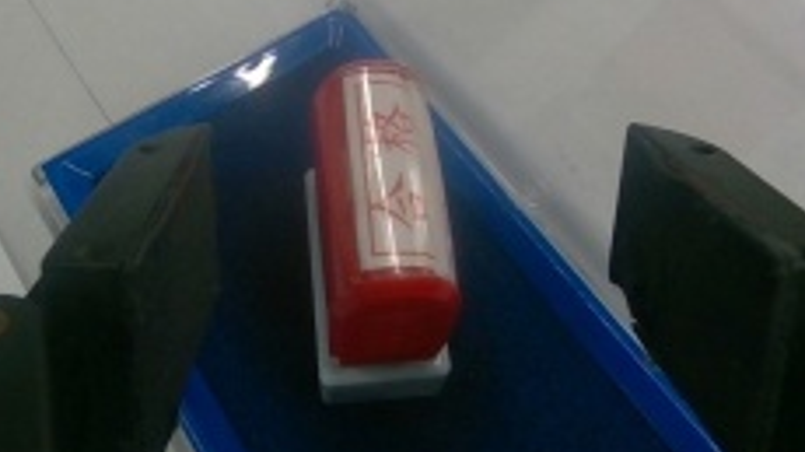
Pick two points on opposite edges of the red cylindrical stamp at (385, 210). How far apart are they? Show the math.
Physical size ≈ 4.8 cm
Edges: (372, 61), (398, 357)
Size in the image = sqrt((398 - 372)^2 + (357 - 61)^2) = 297 px
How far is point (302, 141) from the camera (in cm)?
17.4
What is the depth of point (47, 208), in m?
0.181
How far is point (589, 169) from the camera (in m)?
0.188
